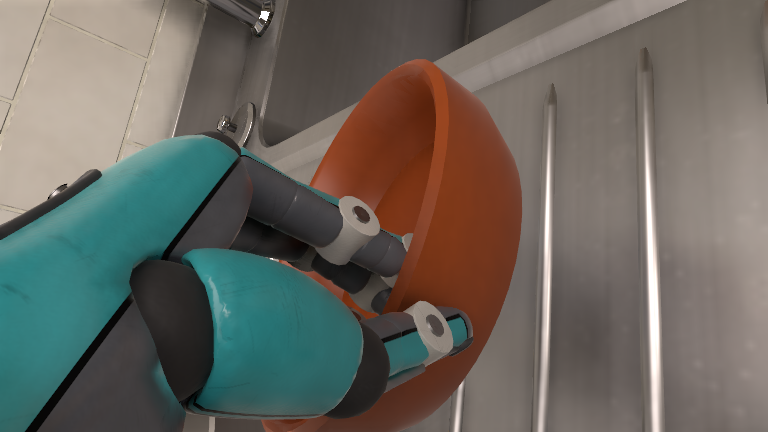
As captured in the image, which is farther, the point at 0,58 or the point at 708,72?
the point at 0,58

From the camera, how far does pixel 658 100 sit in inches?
8.16

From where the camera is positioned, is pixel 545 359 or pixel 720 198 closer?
pixel 720 198

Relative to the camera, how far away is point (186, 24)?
0.609 meters

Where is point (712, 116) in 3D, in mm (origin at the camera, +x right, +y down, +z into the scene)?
(122, -37, 189)

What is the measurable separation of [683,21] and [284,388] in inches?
8.80

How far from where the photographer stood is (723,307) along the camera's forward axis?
16.9 centimetres

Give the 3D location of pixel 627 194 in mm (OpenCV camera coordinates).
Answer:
(99, -9, 206)

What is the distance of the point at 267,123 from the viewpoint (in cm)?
53.9

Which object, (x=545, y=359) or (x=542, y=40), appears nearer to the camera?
(x=545, y=359)

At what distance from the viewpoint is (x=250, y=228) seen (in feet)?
0.336

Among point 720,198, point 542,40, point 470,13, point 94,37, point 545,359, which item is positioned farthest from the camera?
point 470,13

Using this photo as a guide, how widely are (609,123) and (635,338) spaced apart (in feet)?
0.303

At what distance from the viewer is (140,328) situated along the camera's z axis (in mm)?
50

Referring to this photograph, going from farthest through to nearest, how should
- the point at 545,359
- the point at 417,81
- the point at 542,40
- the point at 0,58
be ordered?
the point at 0,58
the point at 542,40
the point at 545,359
the point at 417,81

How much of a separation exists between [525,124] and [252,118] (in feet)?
1.177

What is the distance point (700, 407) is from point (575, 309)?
55 millimetres

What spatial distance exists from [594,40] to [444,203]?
0.585ft

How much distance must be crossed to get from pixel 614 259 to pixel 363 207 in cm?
13.8

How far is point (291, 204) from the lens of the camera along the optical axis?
0.306 ft

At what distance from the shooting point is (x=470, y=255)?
0.110m

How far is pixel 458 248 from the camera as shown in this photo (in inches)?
4.26

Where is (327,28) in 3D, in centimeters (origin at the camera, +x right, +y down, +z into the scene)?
(-6.8, -22.5, 61.0)
